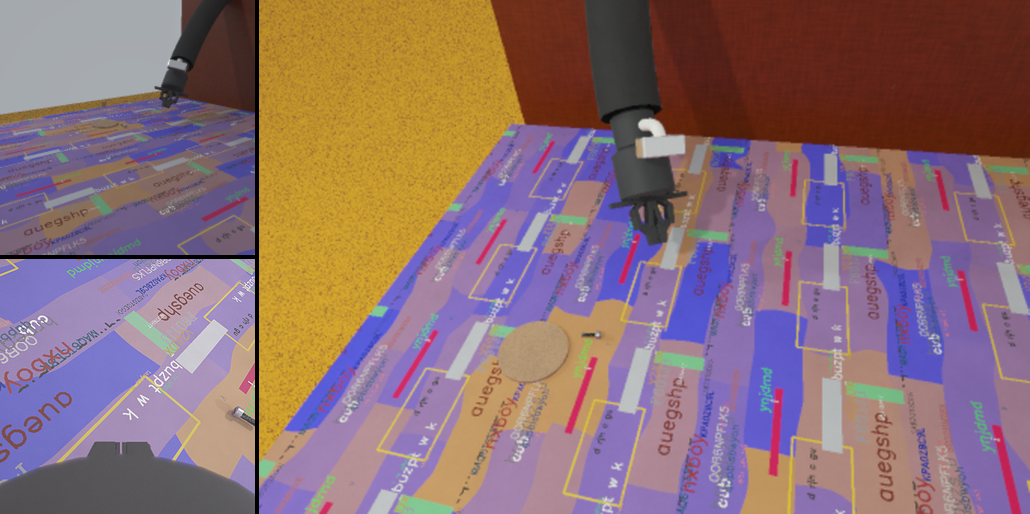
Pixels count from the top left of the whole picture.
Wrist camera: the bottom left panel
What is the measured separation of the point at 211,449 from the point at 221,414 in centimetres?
3.4

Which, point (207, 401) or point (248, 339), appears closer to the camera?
point (207, 401)

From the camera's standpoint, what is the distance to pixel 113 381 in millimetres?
190

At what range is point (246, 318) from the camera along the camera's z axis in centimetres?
27.8

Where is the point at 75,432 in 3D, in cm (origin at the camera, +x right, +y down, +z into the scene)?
(-3.5, 3.1, 16.3)

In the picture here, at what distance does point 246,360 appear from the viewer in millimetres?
243

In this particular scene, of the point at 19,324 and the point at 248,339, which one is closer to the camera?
the point at 19,324

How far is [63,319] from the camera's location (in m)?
0.208

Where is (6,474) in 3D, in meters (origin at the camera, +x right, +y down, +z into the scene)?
(-0.071, 0.051, 0.141)

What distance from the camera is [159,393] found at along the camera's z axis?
196 mm

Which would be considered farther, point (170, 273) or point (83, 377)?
point (170, 273)

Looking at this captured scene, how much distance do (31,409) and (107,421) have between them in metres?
0.053

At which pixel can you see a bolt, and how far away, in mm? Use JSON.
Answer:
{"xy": [240, 414], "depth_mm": 197}

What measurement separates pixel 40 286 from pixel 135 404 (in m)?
0.139

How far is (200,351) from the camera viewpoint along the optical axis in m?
0.232

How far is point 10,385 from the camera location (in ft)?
0.549

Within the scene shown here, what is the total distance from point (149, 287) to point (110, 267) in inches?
1.84

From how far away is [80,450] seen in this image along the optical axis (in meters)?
0.158
